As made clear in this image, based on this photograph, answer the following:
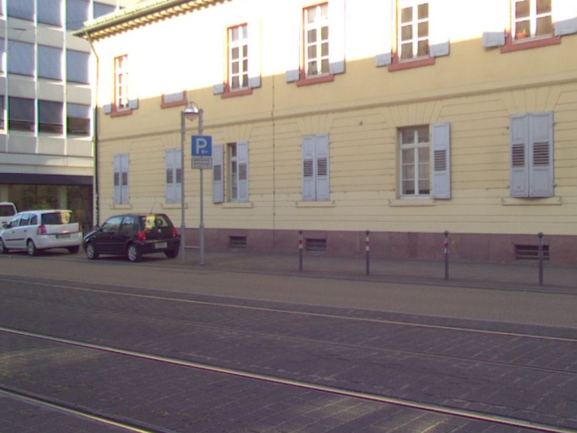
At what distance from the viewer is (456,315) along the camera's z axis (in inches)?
367

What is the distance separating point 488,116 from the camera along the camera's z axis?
17004 mm

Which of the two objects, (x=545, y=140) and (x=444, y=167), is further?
(x=444, y=167)

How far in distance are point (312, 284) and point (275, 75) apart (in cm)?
999

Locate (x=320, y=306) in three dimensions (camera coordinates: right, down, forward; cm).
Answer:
(48, 129, 992)

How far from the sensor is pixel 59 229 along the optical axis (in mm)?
24505

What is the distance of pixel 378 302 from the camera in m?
11.1

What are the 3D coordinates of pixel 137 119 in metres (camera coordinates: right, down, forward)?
(-6.03, -3.79, 27.29)

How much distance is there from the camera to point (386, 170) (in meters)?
19.1

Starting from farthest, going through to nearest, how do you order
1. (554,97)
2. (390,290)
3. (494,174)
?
(494,174)
(554,97)
(390,290)

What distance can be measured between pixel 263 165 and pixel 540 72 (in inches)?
382

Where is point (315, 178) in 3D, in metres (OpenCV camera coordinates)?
(0.87, -1.17, 20.95)

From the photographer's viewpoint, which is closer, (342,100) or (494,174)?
(494,174)

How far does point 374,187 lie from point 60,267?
9.67m

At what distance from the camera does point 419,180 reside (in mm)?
18705

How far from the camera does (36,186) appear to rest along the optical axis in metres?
39.4

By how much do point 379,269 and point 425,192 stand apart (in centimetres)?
475

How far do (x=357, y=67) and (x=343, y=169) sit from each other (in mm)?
2975

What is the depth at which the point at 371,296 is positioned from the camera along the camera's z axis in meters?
11.8

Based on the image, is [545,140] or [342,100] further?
[342,100]

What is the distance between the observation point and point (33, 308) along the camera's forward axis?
10.2m

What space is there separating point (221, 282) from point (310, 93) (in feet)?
27.0

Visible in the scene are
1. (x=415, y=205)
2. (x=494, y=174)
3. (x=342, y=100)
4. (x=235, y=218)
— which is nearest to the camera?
(x=494, y=174)
